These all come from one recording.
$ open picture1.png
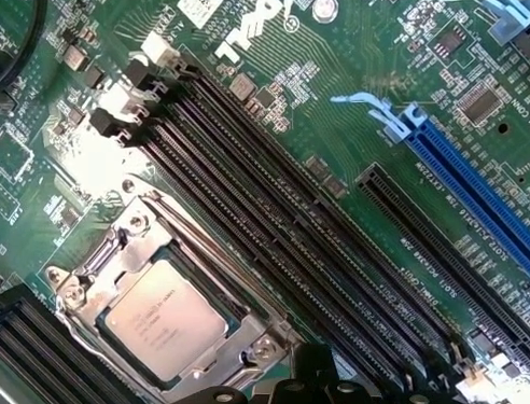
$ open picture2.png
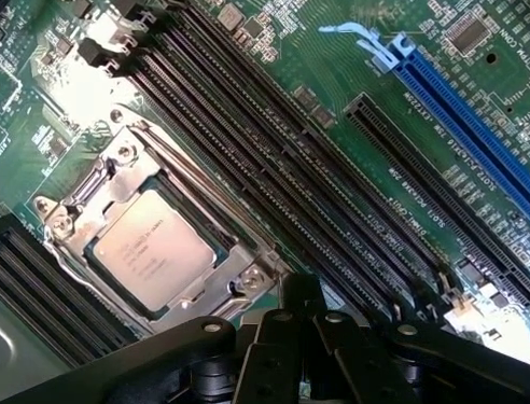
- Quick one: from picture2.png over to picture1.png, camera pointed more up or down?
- Up
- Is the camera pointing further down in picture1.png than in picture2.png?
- No
